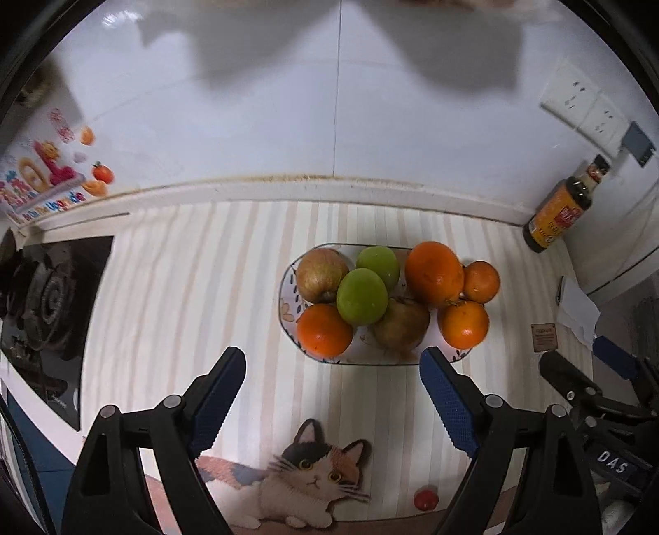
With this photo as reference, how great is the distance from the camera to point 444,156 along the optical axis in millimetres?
305

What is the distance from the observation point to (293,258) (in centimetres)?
35.6

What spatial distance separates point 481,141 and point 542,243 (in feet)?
0.798

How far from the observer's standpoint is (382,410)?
0.905 ft

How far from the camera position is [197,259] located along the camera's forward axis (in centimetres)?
35.1

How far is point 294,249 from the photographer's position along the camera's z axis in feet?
1.186

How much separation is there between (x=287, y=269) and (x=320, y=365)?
0.126 metres

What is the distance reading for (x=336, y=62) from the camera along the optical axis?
0.194 metres

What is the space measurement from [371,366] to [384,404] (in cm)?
5.8

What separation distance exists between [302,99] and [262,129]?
0.230 feet

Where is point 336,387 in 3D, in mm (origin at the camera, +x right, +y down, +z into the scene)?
(6, 130, 287)

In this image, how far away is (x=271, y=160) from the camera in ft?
1.092

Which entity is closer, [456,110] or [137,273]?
[456,110]

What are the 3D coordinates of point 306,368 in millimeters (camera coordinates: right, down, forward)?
(-31, 108, 296)

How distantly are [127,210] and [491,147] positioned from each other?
2.180ft

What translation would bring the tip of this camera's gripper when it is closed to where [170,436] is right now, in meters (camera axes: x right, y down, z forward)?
(-0.048, 0.012, -0.077)

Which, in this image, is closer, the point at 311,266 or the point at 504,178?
the point at 311,266

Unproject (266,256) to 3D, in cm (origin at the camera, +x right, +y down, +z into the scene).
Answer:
(-9.4, -3.4, 35.6)

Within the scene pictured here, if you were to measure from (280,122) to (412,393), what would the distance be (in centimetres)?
38.1

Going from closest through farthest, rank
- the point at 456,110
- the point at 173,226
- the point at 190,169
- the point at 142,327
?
the point at 456,110 → the point at 142,327 → the point at 190,169 → the point at 173,226

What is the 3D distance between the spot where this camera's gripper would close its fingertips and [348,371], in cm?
18.3

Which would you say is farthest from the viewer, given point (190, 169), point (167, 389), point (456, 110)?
point (190, 169)

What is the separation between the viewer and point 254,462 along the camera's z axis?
242mm

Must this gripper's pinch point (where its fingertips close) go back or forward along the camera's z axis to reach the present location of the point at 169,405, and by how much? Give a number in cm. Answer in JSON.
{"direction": "back", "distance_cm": 6.3}

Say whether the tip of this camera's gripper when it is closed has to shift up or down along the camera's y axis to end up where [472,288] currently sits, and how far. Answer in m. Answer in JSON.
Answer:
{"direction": "up", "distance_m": 0.024}

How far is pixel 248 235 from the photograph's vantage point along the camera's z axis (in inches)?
14.56

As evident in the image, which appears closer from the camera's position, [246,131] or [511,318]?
[246,131]
